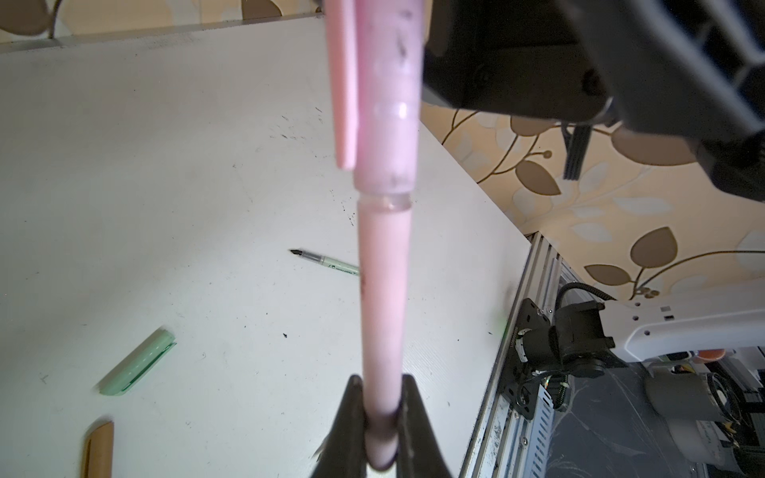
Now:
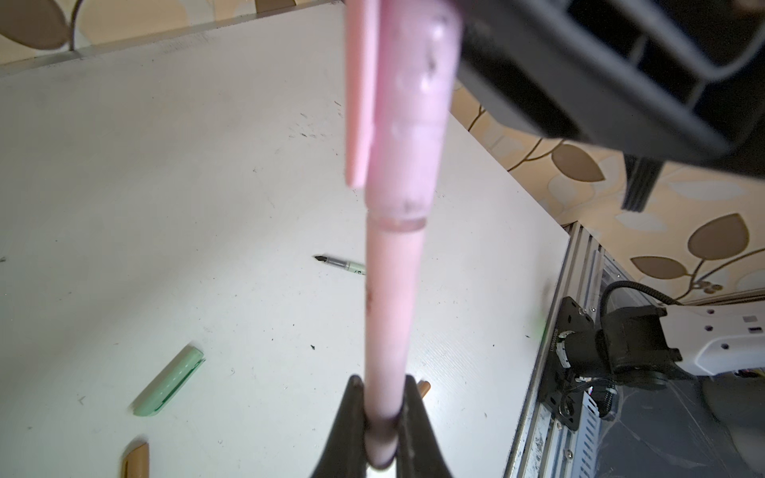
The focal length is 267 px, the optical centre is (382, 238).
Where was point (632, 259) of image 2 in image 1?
[586, 267]
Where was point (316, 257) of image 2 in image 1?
[291, 251]
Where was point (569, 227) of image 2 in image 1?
[531, 237]
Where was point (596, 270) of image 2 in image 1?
[554, 276]
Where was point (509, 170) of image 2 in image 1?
[478, 182]
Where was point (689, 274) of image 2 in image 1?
[632, 281]
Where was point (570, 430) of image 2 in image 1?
[526, 419]
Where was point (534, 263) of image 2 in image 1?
[497, 267]
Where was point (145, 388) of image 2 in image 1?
[112, 368]
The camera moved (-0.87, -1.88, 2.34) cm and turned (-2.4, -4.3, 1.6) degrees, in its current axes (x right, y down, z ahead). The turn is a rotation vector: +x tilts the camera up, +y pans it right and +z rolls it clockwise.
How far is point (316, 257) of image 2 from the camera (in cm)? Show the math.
In image 1: (291, 251)
Lens distortion: small
With the camera's turn undone = (291, 251) rotated by (2.4, 4.3, -1.6) degrees = (313, 242)
Disparity in y = 242 - 257 = -15 px
Pixels from centre = 242 - 238 = 4 px
Depth = (focal length * move down - pixels from centre * move ahead) / disparity = (267 * (-1.88) - 4 * 2.34) / (-15) = (-501.96 - 9.36) / (-15) = -511.32 / (-15) = 34.1 cm
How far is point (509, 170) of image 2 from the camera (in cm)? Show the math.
In image 1: (478, 182)
Lens distortion: small
With the camera's turn undone = (478, 182) rotated by (2.4, 4.3, -1.6) degrees = (501, 165)
Disparity in x = 501 - 509 = -8 px, too small to triangulate
Depth ≈ 64.6 cm
